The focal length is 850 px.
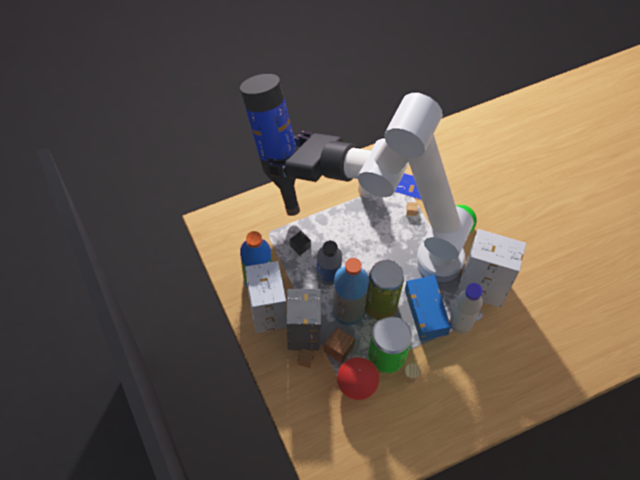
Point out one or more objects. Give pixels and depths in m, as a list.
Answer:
- box (266, 297): 1.571 m

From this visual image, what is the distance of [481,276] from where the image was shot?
162.6cm

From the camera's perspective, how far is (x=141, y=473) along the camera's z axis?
2.149m

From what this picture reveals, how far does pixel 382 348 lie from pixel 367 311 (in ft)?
0.495

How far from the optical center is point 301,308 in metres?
1.557

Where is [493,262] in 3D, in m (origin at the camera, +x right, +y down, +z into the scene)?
(0.322, 0.042, 1.572)

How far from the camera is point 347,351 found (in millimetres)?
1626

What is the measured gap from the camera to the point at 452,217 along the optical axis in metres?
1.579

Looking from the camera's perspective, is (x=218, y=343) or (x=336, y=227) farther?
(x=218, y=343)

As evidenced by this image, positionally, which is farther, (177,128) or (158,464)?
(177,128)

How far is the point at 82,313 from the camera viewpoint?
92.88 inches

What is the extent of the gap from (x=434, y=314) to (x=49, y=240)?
4.287 feet

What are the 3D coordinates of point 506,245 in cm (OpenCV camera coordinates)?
(35.0, 1.0, 159.0)

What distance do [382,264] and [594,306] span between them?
0.465m

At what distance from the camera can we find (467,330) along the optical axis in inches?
65.73

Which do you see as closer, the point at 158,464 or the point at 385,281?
the point at 158,464

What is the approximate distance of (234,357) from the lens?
230.5 cm

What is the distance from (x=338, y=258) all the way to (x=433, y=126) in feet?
1.208
